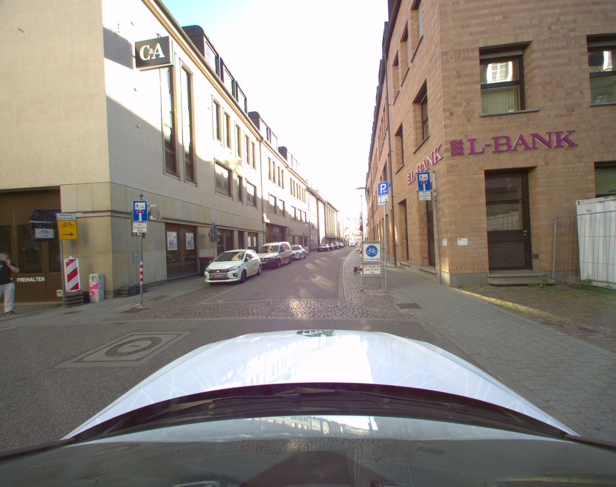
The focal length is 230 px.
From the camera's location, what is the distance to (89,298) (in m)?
7.97

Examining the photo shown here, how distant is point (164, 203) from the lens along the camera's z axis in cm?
1042

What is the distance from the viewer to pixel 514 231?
739 centimetres

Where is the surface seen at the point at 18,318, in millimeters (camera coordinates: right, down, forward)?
(-7910, 2011, 6198)

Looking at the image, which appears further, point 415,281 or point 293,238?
point 293,238

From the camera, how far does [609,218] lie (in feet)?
18.7

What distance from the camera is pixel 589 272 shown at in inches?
243

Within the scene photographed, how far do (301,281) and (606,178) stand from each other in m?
10.6

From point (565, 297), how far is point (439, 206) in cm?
379

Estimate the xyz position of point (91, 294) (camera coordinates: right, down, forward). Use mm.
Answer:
(-7447, 1724, 7764)

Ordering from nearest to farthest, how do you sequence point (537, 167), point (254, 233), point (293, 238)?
1. point (537, 167)
2. point (254, 233)
3. point (293, 238)

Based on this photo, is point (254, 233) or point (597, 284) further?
point (254, 233)

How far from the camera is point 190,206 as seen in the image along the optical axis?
12.2m

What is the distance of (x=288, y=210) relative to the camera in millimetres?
31045

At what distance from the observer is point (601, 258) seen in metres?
5.91

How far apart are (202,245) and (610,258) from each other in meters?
15.5

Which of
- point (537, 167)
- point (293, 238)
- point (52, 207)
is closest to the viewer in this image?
point (537, 167)

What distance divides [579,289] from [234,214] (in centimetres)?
1720

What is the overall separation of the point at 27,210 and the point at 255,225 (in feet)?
44.3

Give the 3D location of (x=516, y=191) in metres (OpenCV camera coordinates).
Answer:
(6.94, -1.70, 7.85)

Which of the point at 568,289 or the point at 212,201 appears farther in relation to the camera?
the point at 212,201

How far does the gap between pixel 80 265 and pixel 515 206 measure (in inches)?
574

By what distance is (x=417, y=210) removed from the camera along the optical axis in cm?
986
